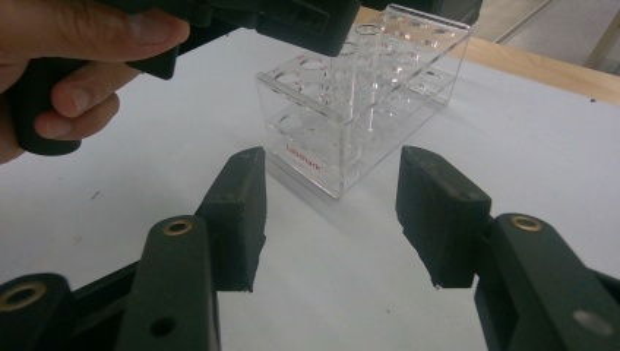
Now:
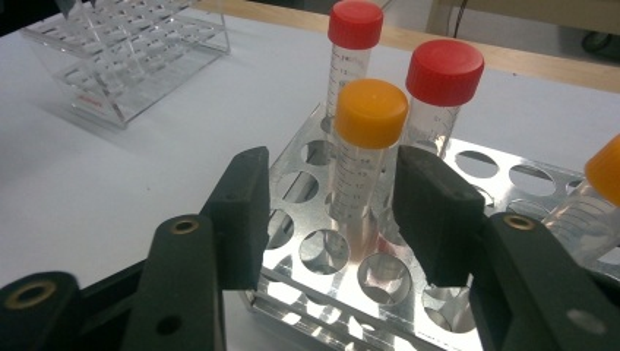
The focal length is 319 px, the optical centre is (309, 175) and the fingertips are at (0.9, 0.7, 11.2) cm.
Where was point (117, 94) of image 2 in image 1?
[347, 161]
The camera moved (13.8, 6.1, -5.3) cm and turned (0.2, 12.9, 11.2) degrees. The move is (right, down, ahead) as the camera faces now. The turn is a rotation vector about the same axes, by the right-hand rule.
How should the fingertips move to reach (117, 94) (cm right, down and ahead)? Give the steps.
In image 1: (347, 161)
Lens distortion: small
With the camera's turn undone = (347, 161) rotated by (-0.2, -12.9, -11.2) degrees = (272, 162)
Shift in x = 272 − 117 = 155 px
Pixels from centre = 272 − 309 = -37 px
Depth = (focal length × move right − pixels from centre × move ahead) ÷ shift = (319 × 13.8 − (-37) × (-5.3)) ÷ 155 = (4402.2 − 196.1) ÷ 155 = 4206.1 ÷ 155 = 27.1 cm
Right of the camera ≈ -16.5 cm
Down from the camera ≈ -7.0 cm
Offset = (right, down, depth) − fingertips = (-16.5, -7.0, 27.1) − (0.9, 0.7, 11.2) = (-17.4, -7.7, 15.9) cm
Between the fingers? no
